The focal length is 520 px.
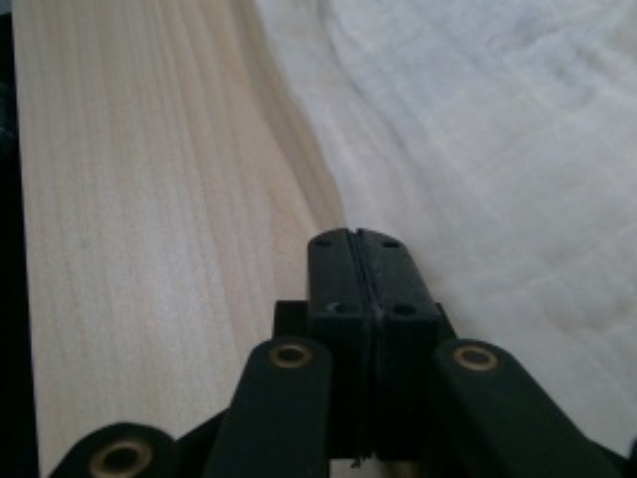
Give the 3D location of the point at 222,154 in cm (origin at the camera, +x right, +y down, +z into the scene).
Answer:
(-2.6, -2.3, 14.1)

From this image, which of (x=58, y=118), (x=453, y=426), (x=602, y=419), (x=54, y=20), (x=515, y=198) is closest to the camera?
(x=453, y=426)

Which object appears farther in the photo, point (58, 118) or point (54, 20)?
point (54, 20)

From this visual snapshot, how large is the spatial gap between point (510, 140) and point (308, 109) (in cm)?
5.3

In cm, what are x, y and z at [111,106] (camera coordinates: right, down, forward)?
(-6.4, -4.1, 15.7)

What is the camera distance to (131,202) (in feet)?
0.46

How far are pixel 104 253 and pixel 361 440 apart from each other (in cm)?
8.7

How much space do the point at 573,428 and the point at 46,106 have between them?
168 mm

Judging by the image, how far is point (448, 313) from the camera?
0.11 meters

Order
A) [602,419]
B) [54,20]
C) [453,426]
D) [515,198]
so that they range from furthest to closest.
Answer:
[54,20]
[515,198]
[602,419]
[453,426]

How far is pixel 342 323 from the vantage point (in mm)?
72

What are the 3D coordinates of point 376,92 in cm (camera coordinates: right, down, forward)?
(1.5, -4.0, 14.1)

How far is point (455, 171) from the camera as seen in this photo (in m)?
0.13

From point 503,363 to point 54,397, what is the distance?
10.0 centimetres

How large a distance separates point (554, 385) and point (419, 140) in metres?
0.06

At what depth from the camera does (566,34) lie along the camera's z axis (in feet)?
0.46

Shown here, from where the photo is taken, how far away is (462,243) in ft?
0.38

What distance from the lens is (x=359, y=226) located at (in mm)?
124

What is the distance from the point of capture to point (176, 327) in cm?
12.0

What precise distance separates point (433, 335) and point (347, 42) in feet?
0.35

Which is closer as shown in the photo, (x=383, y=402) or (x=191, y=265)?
(x=383, y=402)

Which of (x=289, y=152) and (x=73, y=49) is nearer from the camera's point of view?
(x=289, y=152)

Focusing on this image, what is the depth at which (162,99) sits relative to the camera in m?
0.15
